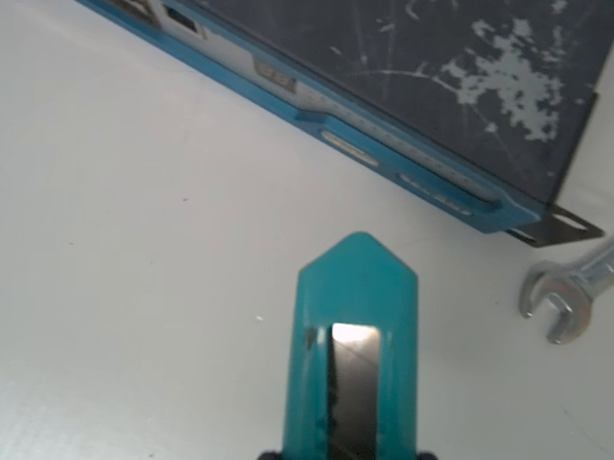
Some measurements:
the surface at (464, 317) z-depth: 17.5 centimeters
the surface at (240, 321) depth estimate: 17.4 centimeters
the surface at (240, 321) → the surface at (188, 262) length: 2.9 centimeters
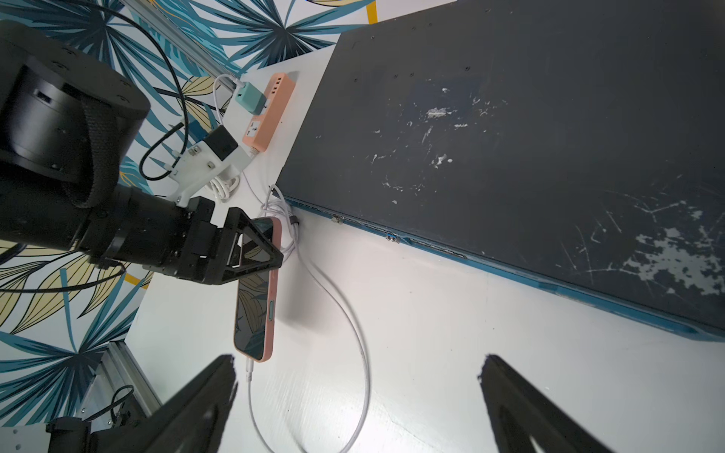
the surface at (454, 196) z-depth: 24.3 centimeters
the surface at (439, 285) depth estimate: 26.8 centimeters
the surface at (158, 252) → the surface at (257, 404) length: 24.3 centimeters
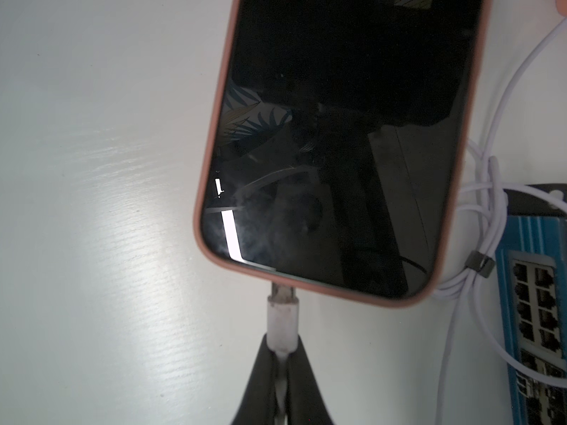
the surface at (61, 123) z-depth: 14.8 centimeters
the surface at (161, 146) depth estimate: 15.6 centimeters
the surface at (426, 380) → the surface at (215, 108) length: 23.2 centimeters
